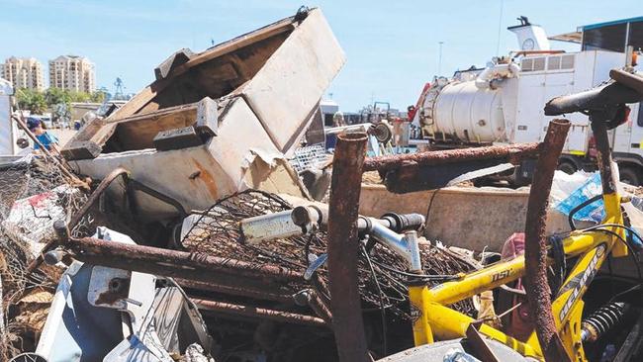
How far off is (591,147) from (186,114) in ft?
26.0

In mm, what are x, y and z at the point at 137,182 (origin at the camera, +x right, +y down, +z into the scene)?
(-1106, 9, 3537)

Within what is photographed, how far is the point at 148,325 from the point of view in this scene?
90.6 inches

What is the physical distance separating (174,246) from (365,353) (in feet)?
7.57

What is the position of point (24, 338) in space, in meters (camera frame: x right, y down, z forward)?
(-1.40, 0.74, 2.76)

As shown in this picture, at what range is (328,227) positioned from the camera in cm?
128

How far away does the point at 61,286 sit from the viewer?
247 centimetres

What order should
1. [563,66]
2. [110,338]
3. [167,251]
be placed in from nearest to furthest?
[167,251], [110,338], [563,66]

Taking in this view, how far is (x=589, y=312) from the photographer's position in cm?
281

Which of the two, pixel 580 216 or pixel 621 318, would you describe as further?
pixel 580 216

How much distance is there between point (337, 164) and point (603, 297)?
7.43 ft

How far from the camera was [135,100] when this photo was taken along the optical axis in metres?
4.43

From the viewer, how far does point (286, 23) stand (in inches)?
170

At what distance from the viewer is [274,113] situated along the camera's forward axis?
3756 millimetres

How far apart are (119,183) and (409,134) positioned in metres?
11.2

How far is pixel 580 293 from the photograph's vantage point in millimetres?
2070

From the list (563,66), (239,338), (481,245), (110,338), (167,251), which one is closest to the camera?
(167,251)

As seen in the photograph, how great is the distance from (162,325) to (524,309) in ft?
4.84

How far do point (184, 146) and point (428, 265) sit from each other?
1502mm

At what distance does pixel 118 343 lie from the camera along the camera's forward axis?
241cm

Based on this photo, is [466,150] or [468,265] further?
[468,265]

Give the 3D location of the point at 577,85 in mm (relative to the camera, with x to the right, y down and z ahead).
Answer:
(4230, -1579, 9703)

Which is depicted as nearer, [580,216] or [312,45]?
[580,216]
